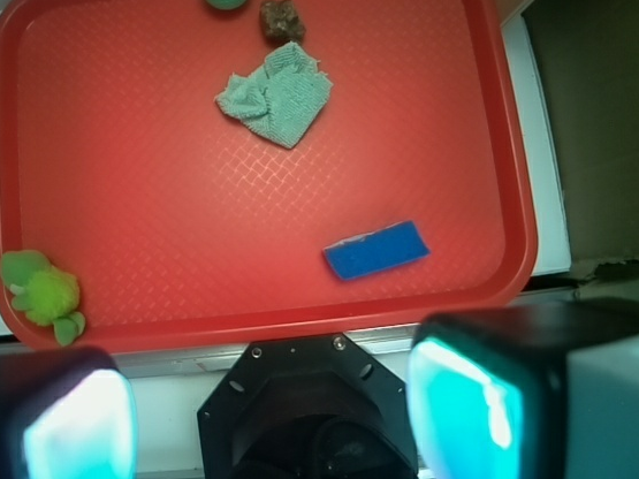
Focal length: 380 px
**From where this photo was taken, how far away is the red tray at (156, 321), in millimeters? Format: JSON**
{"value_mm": 276}

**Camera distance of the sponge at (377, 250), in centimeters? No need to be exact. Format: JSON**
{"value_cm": 26}

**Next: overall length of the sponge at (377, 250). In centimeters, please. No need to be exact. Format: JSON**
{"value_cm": 7}

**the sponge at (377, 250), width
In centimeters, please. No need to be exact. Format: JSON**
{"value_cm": 3}

